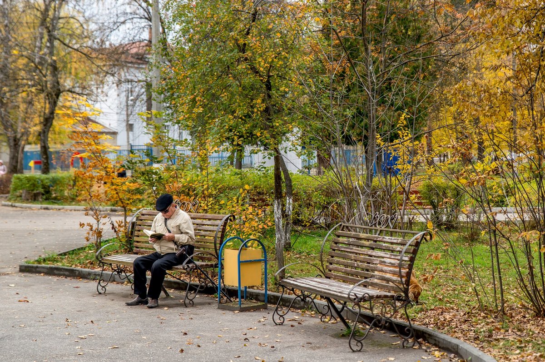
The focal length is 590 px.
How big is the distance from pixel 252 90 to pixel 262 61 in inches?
24.6

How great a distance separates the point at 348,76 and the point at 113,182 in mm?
4460

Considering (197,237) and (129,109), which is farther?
(129,109)

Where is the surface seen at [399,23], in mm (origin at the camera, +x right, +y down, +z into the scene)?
(3014, -3741, 14047)

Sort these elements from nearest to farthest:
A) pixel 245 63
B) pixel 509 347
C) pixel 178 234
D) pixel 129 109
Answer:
1. pixel 509 347
2. pixel 178 234
3. pixel 245 63
4. pixel 129 109

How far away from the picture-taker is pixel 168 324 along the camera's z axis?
6.60 metres

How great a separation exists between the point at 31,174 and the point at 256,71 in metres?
19.5

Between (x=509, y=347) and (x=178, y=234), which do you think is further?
(x=178, y=234)

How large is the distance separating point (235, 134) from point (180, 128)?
11.9ft

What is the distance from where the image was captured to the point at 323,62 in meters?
9.70

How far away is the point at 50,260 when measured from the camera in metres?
11.1

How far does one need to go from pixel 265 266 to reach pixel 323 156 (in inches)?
90.5

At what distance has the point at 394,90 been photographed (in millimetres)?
7734

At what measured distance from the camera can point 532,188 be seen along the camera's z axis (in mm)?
6914

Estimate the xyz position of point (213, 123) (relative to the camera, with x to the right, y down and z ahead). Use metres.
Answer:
(-1.00, -0.96, 9.97)

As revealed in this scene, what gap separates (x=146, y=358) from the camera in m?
5.30

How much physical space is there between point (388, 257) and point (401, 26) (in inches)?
376

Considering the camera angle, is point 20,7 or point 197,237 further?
point 20,7

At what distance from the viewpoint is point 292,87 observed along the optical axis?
9625 millimetres

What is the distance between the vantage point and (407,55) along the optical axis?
36.4ft

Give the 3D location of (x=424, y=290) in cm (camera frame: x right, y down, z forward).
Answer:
(205, 147, 798)

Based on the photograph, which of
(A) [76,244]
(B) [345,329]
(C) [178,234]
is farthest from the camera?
(A) [76,244]

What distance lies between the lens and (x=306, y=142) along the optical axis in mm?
9836
